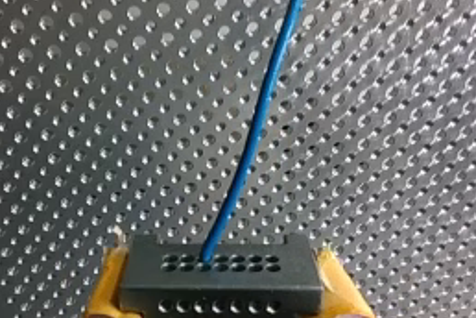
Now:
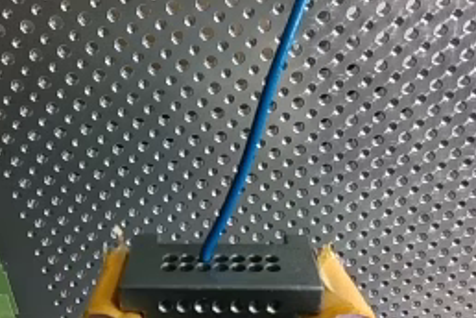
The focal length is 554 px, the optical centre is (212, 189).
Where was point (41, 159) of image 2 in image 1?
[23, 230]
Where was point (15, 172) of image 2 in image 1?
out of view
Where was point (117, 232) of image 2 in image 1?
hidden
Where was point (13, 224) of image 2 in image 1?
out of view
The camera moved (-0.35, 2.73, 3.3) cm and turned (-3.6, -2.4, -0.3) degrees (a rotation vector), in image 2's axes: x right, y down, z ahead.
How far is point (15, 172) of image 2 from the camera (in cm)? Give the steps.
Same point in image 1: out of view, so can't triangulate
Depth: about 44.1 cm
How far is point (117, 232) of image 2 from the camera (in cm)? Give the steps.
Same point in image 1: hidden, so can't triangulate
Depth: about 47.4 cm
